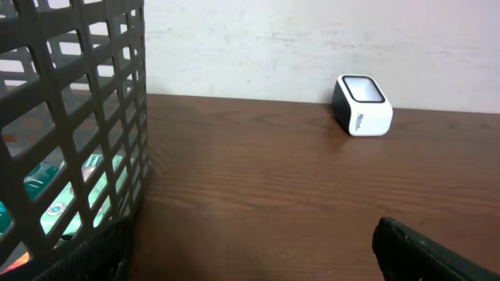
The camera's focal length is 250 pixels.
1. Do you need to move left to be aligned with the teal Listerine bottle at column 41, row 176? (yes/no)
Yes.
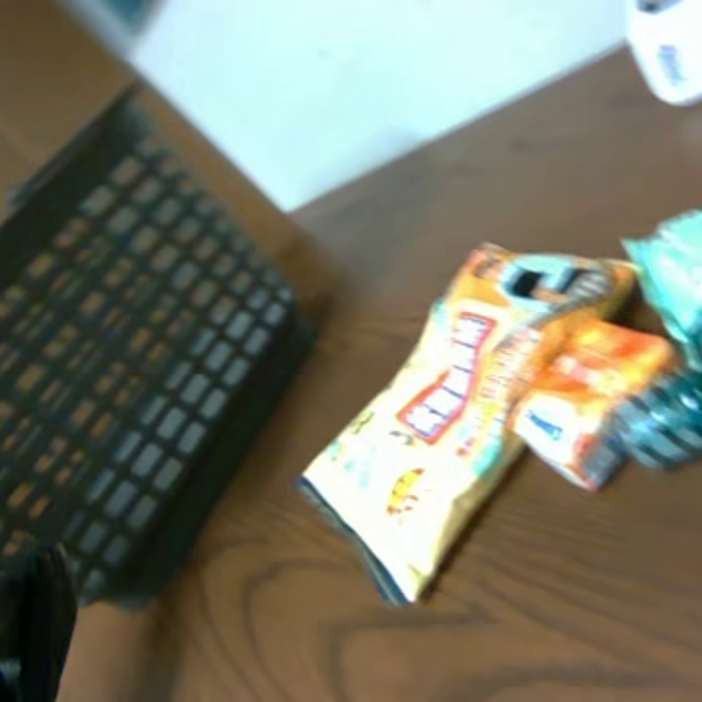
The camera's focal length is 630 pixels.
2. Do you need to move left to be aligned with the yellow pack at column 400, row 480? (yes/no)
No.
